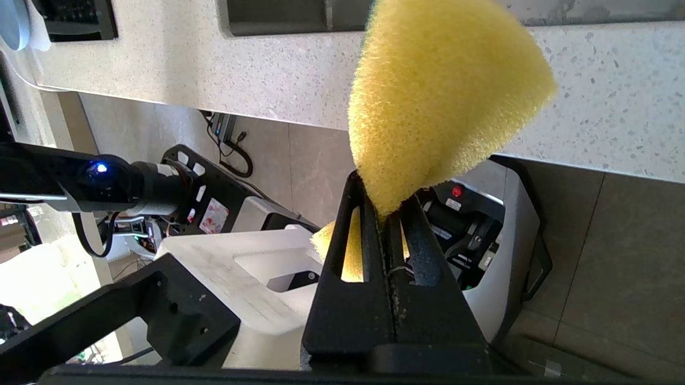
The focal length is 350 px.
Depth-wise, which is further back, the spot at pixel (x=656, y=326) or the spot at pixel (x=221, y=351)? the spot at pixel (x=656, y=326)
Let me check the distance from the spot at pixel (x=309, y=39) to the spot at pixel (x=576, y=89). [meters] 0.262 meters
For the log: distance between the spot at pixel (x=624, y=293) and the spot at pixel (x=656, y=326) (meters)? 0.117 meters
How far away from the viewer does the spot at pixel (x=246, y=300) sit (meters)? 0.263 meters
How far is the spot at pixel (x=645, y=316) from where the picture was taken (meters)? 0.995 meters
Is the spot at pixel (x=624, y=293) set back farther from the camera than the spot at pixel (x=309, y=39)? yes
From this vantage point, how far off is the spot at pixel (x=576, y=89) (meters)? 0.250 meters
